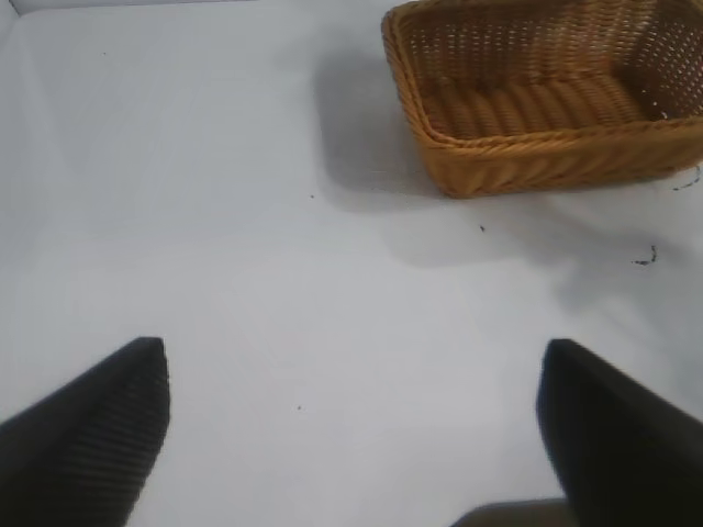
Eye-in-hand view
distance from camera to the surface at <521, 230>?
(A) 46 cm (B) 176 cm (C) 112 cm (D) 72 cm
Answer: A
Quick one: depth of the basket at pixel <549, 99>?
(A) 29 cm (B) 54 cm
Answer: B
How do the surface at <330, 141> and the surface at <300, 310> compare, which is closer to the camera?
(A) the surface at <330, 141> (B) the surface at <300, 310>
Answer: B
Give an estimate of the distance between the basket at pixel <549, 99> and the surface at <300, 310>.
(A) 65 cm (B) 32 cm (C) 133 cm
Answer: B
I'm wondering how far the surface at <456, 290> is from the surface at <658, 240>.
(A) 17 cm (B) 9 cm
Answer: A
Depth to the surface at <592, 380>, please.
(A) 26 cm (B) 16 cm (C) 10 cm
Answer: C
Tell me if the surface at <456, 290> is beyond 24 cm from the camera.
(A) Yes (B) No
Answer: A
